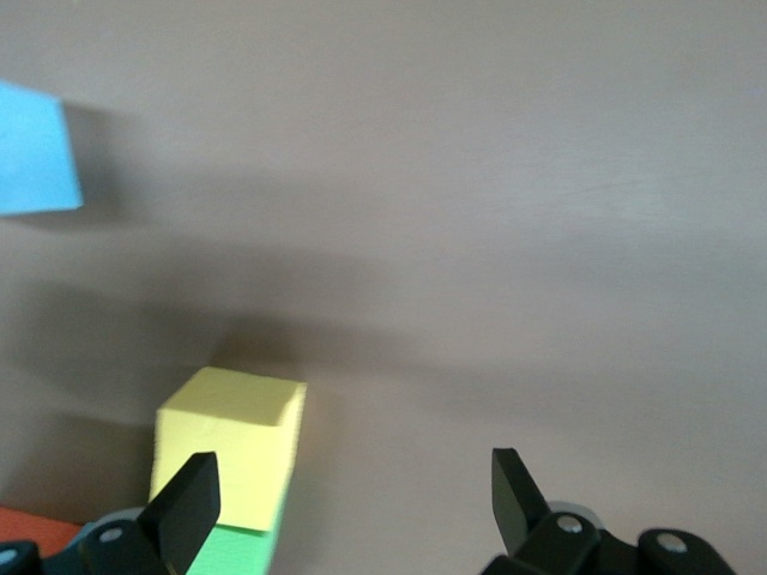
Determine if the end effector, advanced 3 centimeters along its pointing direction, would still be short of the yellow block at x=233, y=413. Yes.
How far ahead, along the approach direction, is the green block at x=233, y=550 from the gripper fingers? The green block at x=233, y=550 is 6.7 centimeters ahead.
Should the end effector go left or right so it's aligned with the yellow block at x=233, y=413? Going by the photo, left.
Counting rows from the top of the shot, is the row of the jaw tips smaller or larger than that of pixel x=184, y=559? The row number is smaller for the jaw tips.
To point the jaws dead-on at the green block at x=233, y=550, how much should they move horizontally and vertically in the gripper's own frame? You'd move 6.8 centimeters left and 8.5 centimeters down.
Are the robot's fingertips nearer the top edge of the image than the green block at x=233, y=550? Yes.
